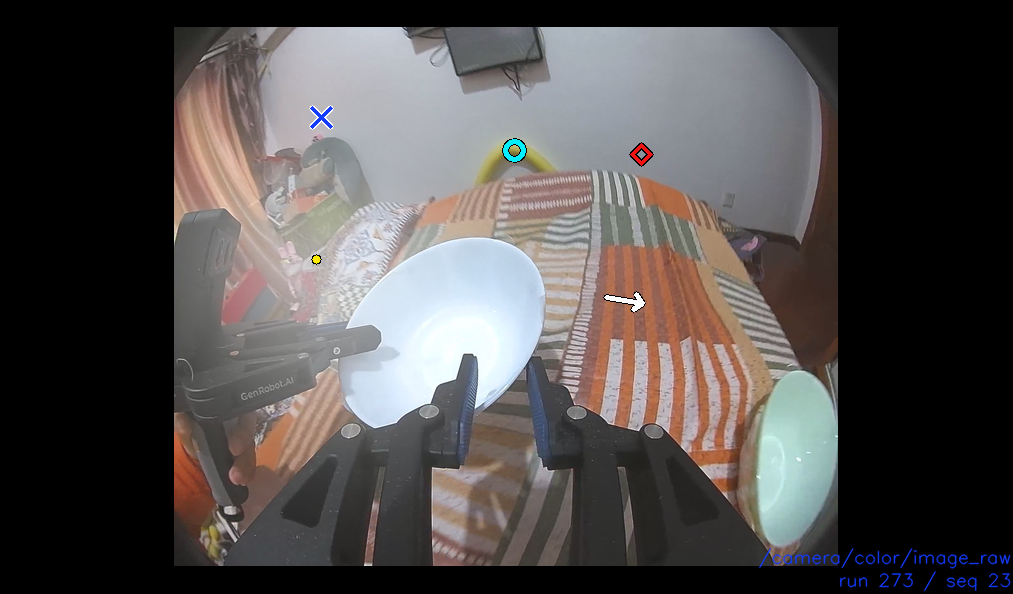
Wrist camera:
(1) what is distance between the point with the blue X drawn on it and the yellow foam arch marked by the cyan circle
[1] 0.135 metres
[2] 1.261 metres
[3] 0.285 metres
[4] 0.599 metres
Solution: [2]
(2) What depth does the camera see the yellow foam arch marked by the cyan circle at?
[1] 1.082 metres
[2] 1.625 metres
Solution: [1]
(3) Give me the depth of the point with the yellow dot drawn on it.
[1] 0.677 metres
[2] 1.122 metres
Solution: [1]
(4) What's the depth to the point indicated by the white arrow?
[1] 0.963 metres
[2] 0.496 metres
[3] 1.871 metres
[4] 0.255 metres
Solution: [4]
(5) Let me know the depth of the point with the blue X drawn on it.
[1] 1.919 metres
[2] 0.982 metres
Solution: [2]
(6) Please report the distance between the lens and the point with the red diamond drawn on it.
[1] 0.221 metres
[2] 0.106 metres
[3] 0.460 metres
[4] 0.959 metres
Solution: [4]
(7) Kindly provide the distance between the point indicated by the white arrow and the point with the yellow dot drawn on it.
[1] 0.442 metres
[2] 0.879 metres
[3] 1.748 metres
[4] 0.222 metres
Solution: [2]
